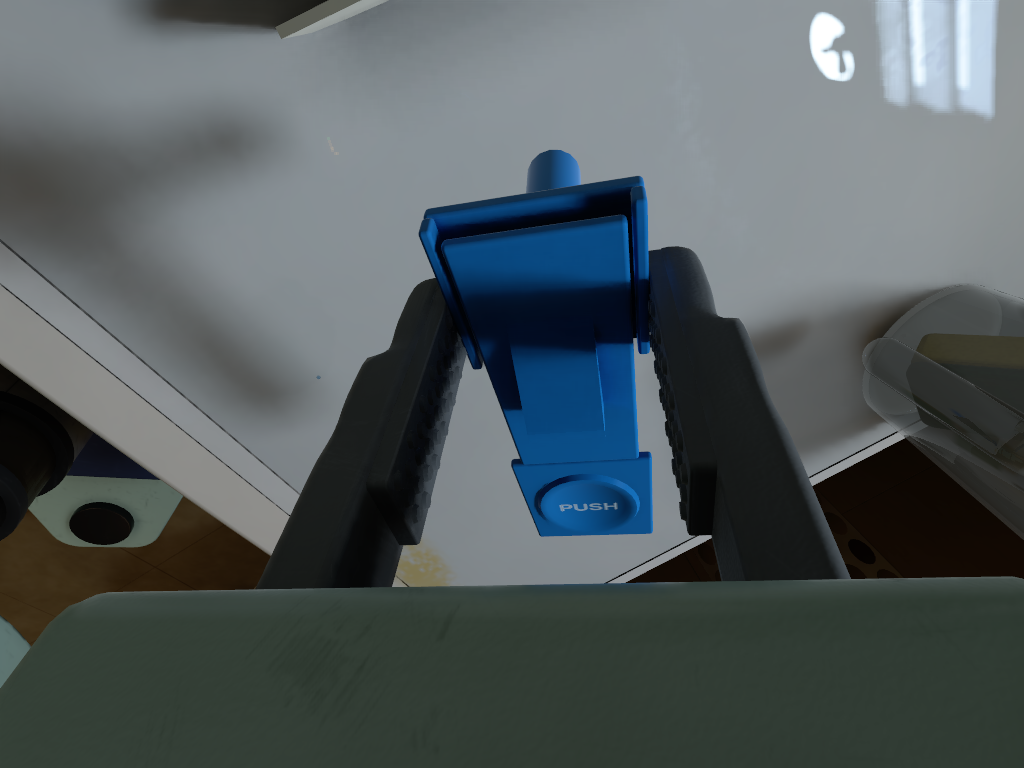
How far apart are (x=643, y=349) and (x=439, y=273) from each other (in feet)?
0.155

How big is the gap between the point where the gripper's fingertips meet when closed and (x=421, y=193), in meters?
0.128

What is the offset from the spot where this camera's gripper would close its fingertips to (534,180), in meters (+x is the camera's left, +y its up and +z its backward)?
(0.004, 0.025, -0.008)

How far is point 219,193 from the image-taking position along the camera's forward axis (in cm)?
21.8

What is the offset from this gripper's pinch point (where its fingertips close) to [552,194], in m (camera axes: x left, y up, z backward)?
(0.003, 0.005, 0.036)

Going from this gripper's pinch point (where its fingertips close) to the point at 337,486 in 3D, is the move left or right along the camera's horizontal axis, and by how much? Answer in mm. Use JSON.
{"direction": "left", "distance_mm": 35}

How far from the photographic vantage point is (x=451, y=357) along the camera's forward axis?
0.111 meters

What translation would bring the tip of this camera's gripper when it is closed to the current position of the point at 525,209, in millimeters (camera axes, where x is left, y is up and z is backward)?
(8, 3, 34)

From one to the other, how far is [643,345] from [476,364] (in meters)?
0.038

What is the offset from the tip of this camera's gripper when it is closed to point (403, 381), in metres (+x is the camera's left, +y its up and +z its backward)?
(0.029, -0.028, 0.037)

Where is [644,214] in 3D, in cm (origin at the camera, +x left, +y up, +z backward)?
(-2.3, 2.9, -9.1)

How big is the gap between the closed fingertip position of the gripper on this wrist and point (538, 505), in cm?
8.3

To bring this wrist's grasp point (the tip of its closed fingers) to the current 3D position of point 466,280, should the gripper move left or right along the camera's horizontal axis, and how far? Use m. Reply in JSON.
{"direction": "left", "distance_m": 0.019}

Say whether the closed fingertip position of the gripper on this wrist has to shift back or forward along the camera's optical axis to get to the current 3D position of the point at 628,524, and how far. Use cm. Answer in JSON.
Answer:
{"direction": "forward", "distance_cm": 5.3}

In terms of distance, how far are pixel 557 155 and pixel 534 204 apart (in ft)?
0.183

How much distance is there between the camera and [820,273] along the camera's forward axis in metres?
0.306

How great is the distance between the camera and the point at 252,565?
1474 mm

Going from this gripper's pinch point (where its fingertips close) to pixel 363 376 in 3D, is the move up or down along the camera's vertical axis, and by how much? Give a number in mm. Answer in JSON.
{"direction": "down", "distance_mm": 27}

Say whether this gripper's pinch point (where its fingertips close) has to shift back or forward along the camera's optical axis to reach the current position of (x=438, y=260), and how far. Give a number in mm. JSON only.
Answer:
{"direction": "back", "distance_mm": 30}

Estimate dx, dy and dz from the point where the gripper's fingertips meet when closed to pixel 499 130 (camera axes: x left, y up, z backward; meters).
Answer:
(0.016, 0.080, -0.097)
